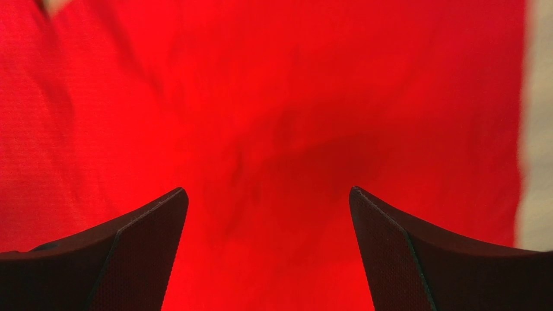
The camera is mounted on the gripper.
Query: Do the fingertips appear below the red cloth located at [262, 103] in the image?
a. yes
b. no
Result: a
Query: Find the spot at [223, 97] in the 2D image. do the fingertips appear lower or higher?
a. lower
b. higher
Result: a
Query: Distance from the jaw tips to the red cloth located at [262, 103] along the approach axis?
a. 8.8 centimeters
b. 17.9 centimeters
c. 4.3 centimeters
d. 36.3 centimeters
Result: a
